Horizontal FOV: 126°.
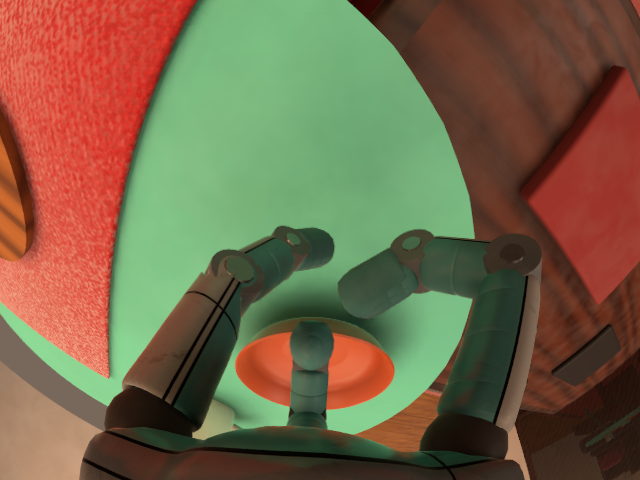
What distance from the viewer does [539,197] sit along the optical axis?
0.198 metres

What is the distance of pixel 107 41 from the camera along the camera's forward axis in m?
0.104

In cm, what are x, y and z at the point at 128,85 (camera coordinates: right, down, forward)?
(-10.6, -8.6, 12.1)

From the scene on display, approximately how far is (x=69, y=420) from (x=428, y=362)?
15.502ft

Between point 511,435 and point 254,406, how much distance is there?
2.546 m

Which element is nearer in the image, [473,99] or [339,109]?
[339,109]

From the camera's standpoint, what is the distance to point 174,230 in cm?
18.3

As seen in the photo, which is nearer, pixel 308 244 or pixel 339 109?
pixel 308 244

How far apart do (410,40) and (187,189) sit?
0.592ft

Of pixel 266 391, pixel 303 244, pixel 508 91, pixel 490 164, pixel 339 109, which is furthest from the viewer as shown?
pixel 266 391

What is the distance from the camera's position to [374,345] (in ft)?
0.618

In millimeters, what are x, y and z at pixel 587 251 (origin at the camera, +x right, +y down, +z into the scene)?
(300, 13, 227)

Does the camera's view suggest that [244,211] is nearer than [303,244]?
No

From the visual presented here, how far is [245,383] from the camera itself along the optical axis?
0.227m

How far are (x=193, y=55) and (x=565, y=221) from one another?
326 mm

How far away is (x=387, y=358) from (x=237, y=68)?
209mm

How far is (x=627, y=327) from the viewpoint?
0.362 m

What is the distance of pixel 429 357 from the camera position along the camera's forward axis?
257mm

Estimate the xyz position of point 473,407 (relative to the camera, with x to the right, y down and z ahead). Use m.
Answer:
(0.029, 0.032, 0.044)

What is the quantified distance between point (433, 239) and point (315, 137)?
0.089 metres

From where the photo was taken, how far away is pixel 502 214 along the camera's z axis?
0.234m

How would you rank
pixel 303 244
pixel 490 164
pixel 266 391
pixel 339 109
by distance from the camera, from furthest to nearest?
pixel 266 391, pixel 490 164, pixel 339 109, pixel 303 244

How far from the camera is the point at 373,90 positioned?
0.132 meters
